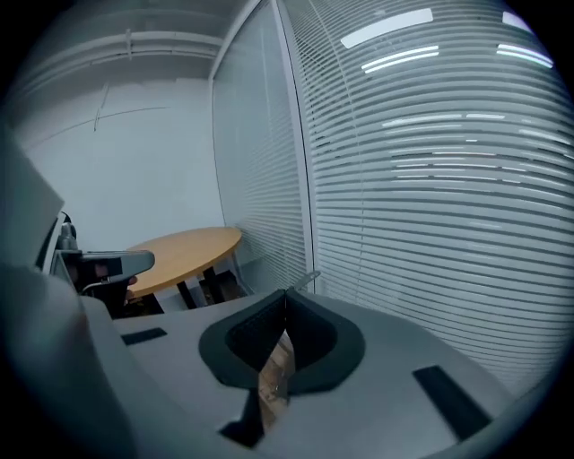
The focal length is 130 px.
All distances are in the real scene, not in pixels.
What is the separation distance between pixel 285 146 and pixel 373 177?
29.7 cm

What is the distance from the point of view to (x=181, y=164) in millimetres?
913

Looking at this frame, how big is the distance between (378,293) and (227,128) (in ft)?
3.608

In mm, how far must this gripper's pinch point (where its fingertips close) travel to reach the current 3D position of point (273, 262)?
580

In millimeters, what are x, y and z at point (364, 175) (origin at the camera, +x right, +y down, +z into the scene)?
(157, -108, 252)

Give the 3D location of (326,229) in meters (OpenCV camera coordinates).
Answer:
(0.104, 0.005, 0.366)

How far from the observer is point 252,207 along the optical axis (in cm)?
69.4

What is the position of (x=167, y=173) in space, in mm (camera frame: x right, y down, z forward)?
(-1019, -450, 865)

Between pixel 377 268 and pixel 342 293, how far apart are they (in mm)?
150

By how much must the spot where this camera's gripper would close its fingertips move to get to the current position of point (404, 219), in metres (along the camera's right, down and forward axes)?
(0.227, -0.068, 0.108)

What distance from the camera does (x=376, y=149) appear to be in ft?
0.718

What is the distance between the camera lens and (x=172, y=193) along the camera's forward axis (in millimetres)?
915

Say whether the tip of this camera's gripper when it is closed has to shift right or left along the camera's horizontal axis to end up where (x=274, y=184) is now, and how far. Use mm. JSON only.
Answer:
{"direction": "left", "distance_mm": 47}

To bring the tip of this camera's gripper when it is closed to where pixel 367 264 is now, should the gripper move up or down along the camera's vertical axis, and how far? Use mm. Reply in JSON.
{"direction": "down", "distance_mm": 38}

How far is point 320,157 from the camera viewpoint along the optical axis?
0.317 m

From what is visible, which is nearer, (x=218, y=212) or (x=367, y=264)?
(x=367, y=264)

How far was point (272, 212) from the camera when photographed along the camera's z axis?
565 mm

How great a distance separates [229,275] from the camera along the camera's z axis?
1426 millimetres

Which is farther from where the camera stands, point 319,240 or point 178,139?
point 178,139

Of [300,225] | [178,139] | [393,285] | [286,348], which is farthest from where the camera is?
[178,139]

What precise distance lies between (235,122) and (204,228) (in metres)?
0.855

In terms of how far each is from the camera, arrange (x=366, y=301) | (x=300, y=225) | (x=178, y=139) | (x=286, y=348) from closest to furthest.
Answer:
(x=366, y=301)
(x=300, y=225)
(x=286, y=348)
(x=178, y=139)

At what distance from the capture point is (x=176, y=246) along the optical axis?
620 mm

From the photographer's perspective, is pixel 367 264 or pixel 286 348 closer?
pixel 367 264

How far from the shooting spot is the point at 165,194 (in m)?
0.885

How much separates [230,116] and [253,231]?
729 millimetres

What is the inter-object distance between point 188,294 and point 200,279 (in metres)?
0.362
